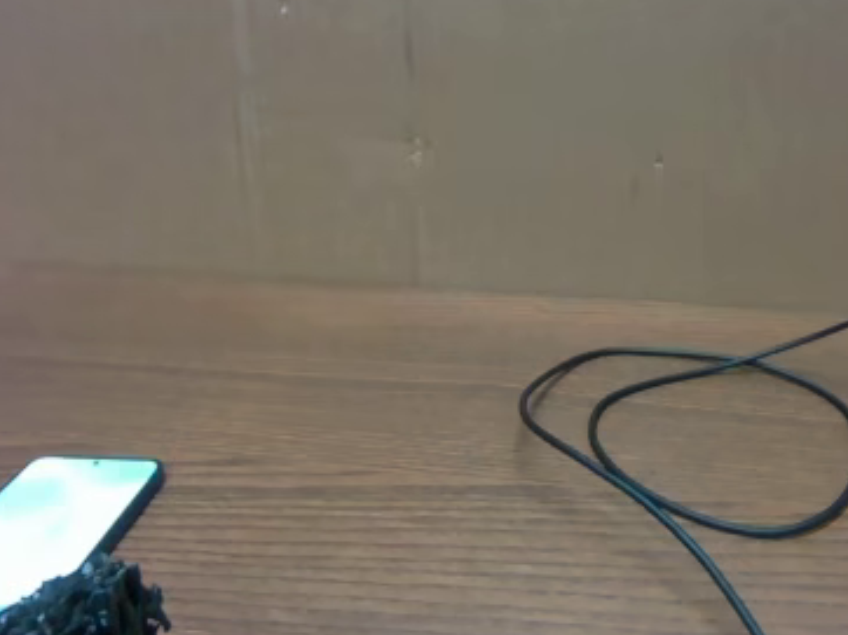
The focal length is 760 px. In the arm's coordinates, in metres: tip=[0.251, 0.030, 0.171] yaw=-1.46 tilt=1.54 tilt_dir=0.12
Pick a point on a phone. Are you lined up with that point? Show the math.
Phone: pixel (59, 514)
Where the gripper would land if it went straight down: below the picture
Gap right in the picture ~ -0.228 m
Gap up in the picture ~ 0.217 m
Picture right, in the arm's axes = (cos(yaw), sin(yaw)) = (cos(-1.46), sin(-1.46)) = (0.111, -0.994)
Picture up, in the arm's axes = (-sin(yaw), cos(yaw)) = (0.994, 0.111)
Move = gap right * picture right + gap up * picture up = -0.228 * (0.111, -0.994) + 0.217 * (0.994, 0.111) = (0.190, 0.251) m
Target = tip + move = (0.251, 0.030) + (0.190, 0.251) = (0.441, 0.281) m
Length of the move = sqrt(0.190**2 + 0.251**2) = 0.315 m
Lined up (within 0.02 m)? 0.315 >= 0.02, so no
